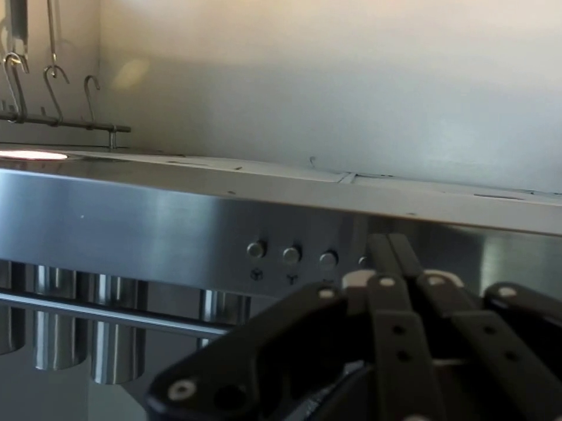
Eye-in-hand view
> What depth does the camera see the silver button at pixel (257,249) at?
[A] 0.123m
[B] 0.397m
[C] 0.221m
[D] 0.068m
[C] 0.221m
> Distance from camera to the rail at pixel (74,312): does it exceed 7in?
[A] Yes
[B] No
[A] Yes
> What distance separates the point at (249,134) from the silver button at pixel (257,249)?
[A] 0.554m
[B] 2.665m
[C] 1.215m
[A] 0.554m
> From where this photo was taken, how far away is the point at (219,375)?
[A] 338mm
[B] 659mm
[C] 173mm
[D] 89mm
[D] 89mm
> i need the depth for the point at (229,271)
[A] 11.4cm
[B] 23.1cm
[B] 23.1cm
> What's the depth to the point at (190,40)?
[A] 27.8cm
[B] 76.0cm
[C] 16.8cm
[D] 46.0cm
[B] 76.0cm
